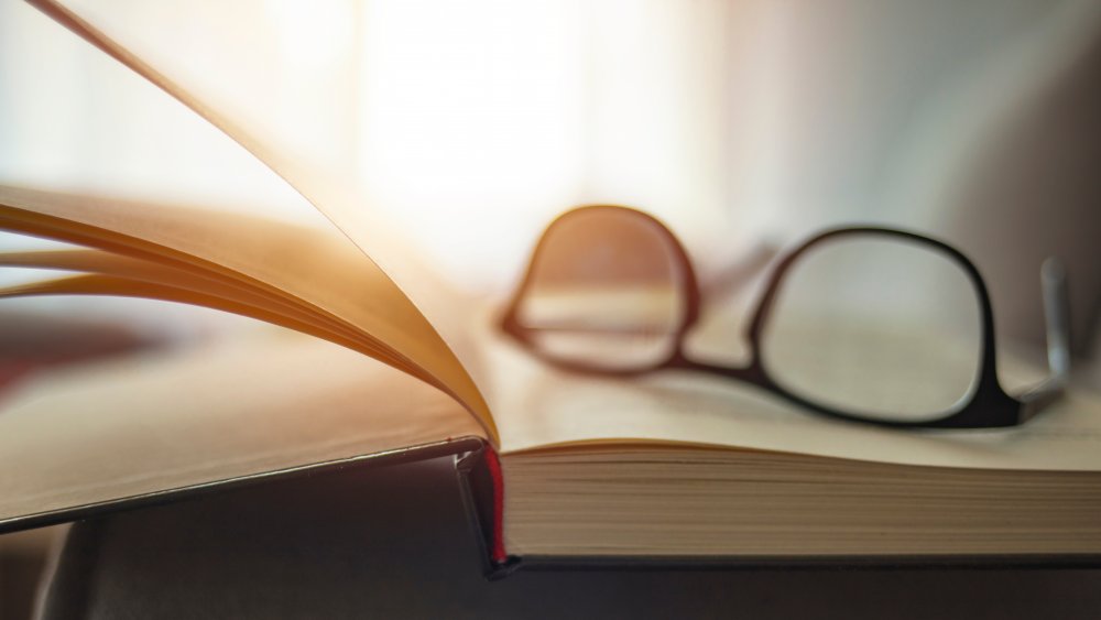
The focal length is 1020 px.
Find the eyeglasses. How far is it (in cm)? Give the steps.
Pixel: (802, 321)
Edges: (520, 285), (1066, 360)
Span in pixels = √((1066 − 520)² + (360 − 285)²) = 551 px
Physical span ≈ 12.9 cm
Depth = focal length × physical span ÷ span in pixels = 1020 × 12.9 ÷ 551 = 23.9 cm
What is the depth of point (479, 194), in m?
0.326
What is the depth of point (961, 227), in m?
0.299
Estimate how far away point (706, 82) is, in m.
0.315
